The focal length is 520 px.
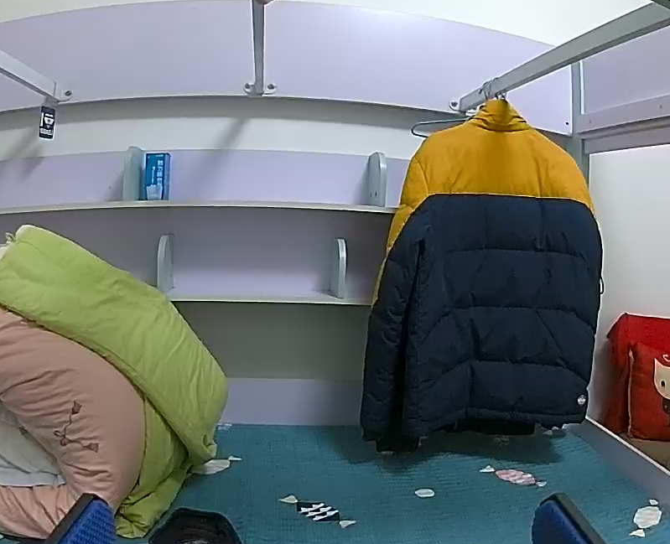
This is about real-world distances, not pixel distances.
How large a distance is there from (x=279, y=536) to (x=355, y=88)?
1.068 m

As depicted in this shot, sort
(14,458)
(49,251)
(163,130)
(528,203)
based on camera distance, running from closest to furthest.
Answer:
(14,458)
(49,251)
(528,203)
(163,130)

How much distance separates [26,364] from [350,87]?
998mm

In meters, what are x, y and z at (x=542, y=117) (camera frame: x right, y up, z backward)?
(0.591, 0.462, -1.366)

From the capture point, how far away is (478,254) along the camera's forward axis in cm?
107.7

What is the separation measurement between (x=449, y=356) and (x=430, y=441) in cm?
33.5

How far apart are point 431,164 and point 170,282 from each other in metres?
0.682

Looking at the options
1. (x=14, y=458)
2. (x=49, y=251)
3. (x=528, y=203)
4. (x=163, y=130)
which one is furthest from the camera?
(x=163, y=130)

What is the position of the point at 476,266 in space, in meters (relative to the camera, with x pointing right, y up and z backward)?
(0.301, 0.018, -1.077)

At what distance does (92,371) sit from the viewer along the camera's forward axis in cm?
80.6

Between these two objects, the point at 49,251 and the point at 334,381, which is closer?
the point at 49,251

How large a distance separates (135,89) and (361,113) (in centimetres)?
59.4

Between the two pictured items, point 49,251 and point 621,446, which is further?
point 621,446

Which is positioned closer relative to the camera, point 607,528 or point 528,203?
point 607,528

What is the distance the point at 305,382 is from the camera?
137.8 centimetres

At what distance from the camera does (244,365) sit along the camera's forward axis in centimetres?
135.5

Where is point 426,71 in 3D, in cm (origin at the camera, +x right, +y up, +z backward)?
(24.3, 54.4, -130.4)

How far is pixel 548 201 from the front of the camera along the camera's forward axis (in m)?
1.079

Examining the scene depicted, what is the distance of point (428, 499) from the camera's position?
3.211ft

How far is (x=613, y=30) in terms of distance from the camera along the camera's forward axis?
66.1 centimetres

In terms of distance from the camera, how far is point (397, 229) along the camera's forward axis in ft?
3.472

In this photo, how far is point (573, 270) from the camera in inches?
41.60

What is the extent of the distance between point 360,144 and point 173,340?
0.703m
